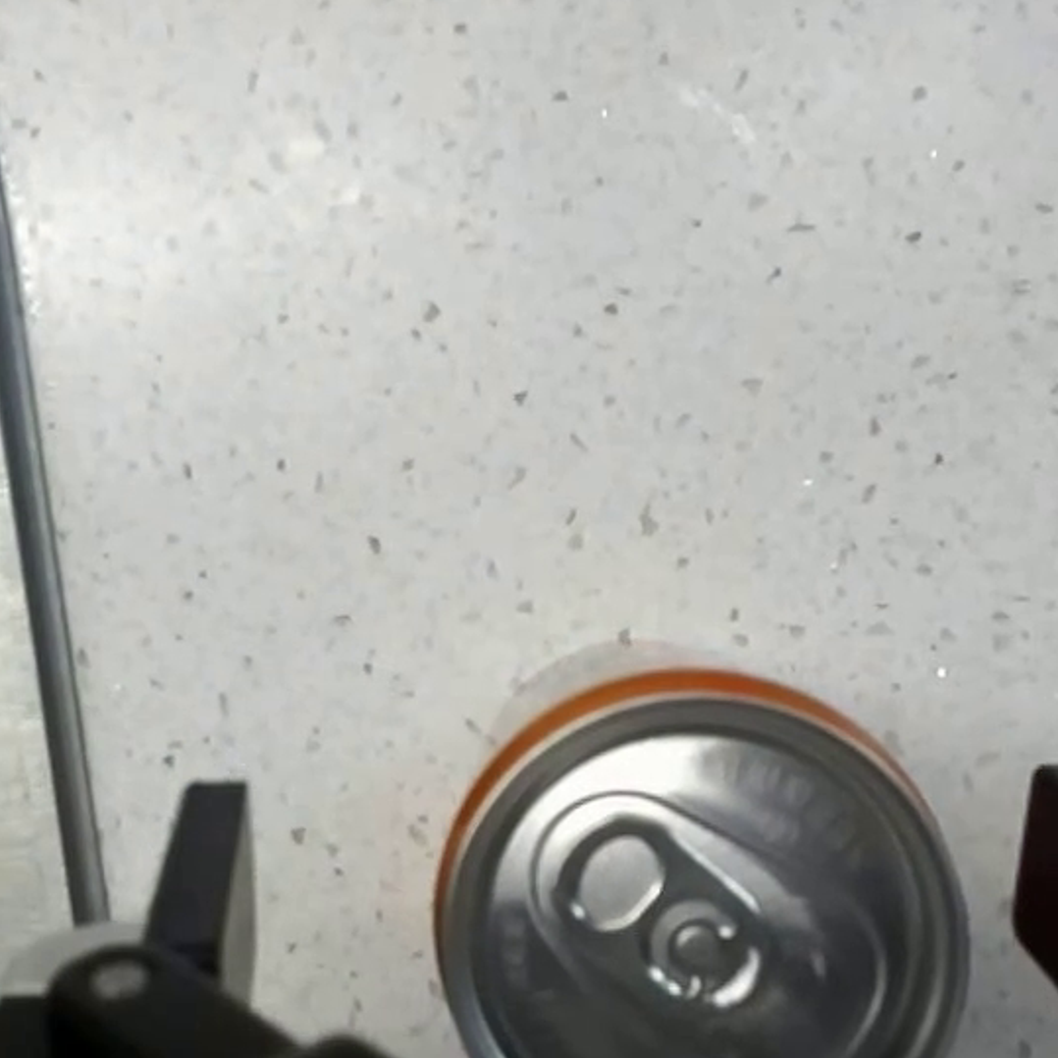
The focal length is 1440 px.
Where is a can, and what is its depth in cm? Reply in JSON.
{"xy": [699, 907], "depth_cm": 15.4}
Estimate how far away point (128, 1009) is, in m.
0.113
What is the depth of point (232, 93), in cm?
26.2
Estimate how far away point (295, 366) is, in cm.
26.4
